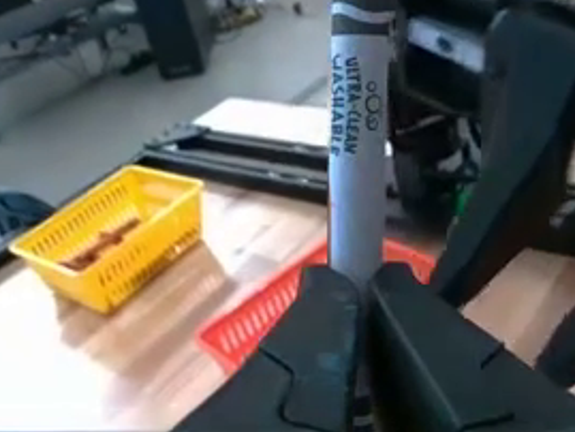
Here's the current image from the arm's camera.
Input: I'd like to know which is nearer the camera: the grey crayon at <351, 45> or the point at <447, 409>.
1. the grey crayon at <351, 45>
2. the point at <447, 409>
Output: 2
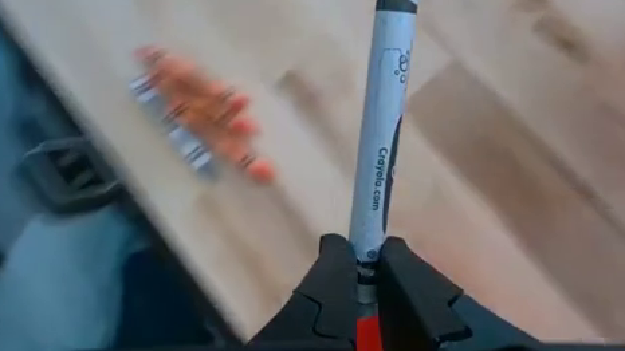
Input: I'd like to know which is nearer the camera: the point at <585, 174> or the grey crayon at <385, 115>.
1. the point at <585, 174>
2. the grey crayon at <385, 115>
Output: 2
